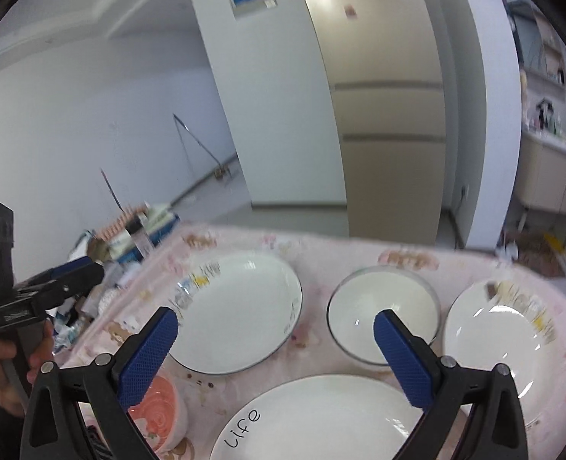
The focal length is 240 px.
What is the true 3D distance from the surface at (368, 236) to the surface at (183, 180)? Round it. 8 feet
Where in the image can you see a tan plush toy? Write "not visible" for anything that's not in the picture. not visible
Where in the image can you see a white bowl? Write "not visible" for anything that's not in the picture. (358, 305)
